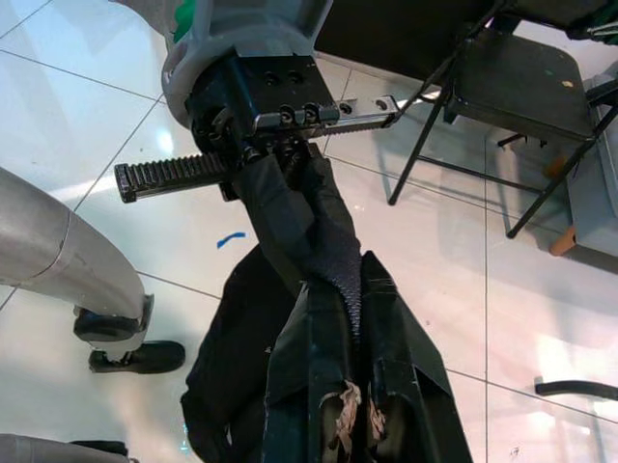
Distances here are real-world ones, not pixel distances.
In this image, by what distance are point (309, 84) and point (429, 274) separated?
97.6 centimetres

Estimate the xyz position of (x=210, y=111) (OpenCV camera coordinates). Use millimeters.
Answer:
(-37, -43, 145)

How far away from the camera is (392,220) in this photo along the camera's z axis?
3.704 ft

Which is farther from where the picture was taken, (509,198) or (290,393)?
(509,198)

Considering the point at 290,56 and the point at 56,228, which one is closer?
the point at 290,56

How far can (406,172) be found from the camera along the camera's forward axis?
1.038m

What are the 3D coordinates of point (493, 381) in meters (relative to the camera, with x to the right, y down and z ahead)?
(0.438, 0.370, 0.923)

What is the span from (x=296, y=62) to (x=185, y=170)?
5.8cm

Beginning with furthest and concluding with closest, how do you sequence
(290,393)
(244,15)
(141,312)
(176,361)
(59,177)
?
(59,177)
(176,361)
(141,312)
(244,15)
(290,393)

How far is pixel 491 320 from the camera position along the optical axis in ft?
3.287

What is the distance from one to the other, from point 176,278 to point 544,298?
97.3cm

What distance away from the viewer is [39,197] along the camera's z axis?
0.361 meters

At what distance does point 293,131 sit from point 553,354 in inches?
43.51

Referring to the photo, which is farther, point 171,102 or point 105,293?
point 105,293

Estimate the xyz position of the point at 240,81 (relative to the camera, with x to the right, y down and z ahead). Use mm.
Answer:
(-24, -50, 134)

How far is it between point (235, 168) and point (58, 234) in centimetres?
31.2

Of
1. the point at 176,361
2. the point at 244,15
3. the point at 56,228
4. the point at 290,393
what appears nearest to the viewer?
the point at 290,393

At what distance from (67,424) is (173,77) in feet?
2.739

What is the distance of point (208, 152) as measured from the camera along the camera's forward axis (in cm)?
15.2

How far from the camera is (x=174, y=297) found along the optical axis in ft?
2.958

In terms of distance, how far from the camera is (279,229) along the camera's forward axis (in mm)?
115

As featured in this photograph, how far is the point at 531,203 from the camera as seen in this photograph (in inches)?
49.15

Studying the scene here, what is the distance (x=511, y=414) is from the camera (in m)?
0.891
